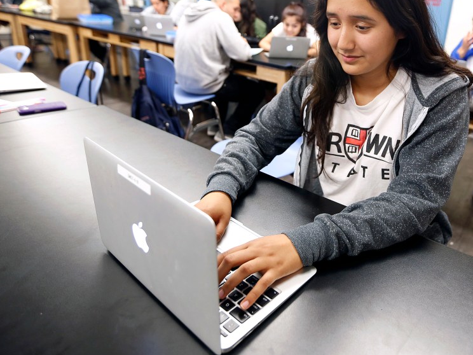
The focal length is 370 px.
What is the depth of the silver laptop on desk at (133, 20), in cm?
410.2
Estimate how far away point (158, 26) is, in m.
3.600
